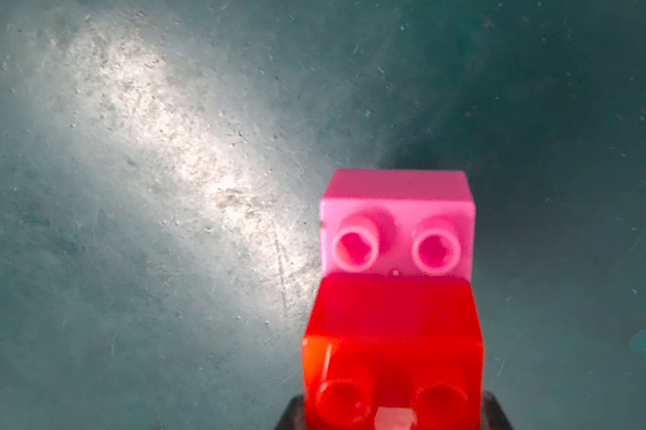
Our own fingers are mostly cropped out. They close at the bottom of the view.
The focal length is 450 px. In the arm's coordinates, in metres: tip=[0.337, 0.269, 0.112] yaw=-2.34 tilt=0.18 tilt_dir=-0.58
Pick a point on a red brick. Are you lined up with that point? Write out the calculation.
Red brick: at (391, 364)
Going straight down, the gripper lands at: (381, 424)
Error right in the picture ≈ 0.003 m
Error up in the picture ≈ 0.025 m
Picture right, in the arm's axes = (cos(yaw), sin(yaw)) = (cos(-2.34), sin(-2.34)) = (-0.696, -0.718)
Picture up, in the arm's axes = (-sin(yaw), cos(yaw)) = (0.718, -0.696)
Move = error right * picture right + error up * picture up = 0.003 * (-0.696, -0.718) + 0.025 * (0.718, -0.696) = (0.016, -0.020) m
New position = tip + move = (0.337, 0.269) + (0.016, -0.020) = (0.353, 0.249) m
Length of the move = sqrt(0.016^2 + (-0.020)^2) = 0.026 m
Lined up (within 0.02 m)? 0.026 >= 0.02, so no
